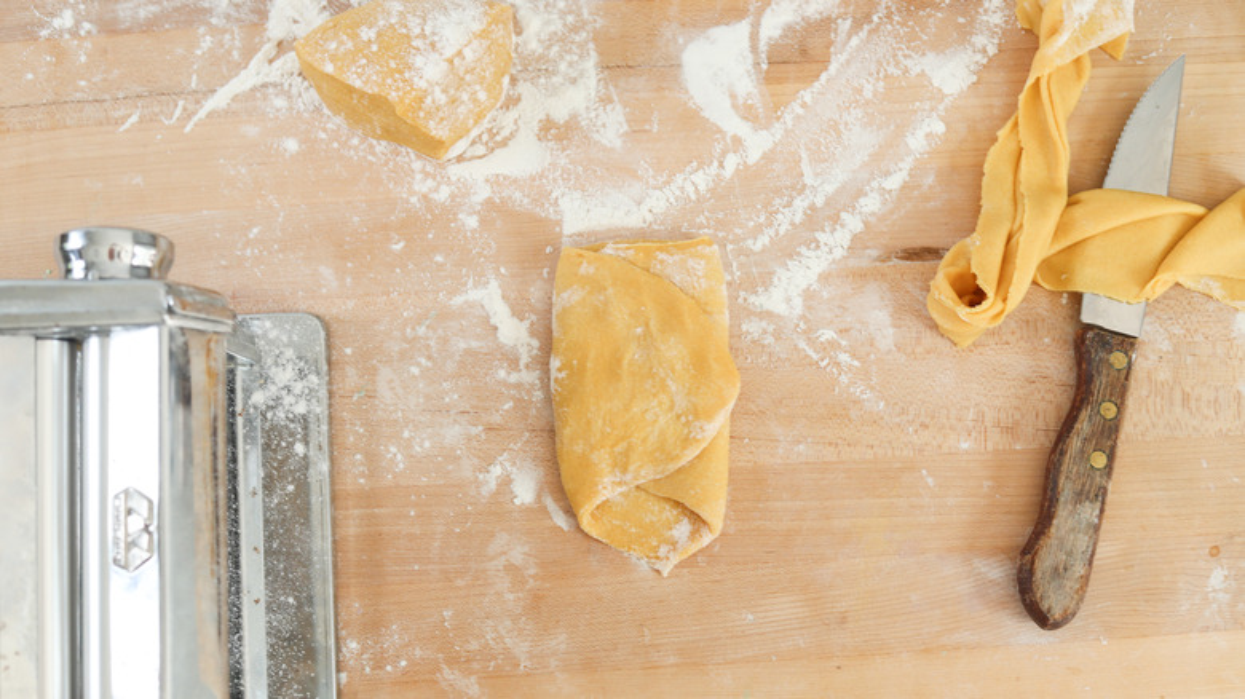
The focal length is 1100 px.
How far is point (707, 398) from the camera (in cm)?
41.3
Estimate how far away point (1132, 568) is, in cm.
43.6
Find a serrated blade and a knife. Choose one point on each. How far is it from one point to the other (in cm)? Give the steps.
Serrated blade: at (1138, 174), depth ≈ 43.0 cm
Knife: at (1098, 387), depth ≈ 42.4 cm
Difference in the image plane ≈ 8.4 cm
Depth difference = 43.0 - 42.4 = 0.6 cm
Distance = √(difference in the image plane² + depth difference²) = √(8.4² + 0.6²) = 8.4 cm
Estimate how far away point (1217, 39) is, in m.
0.436
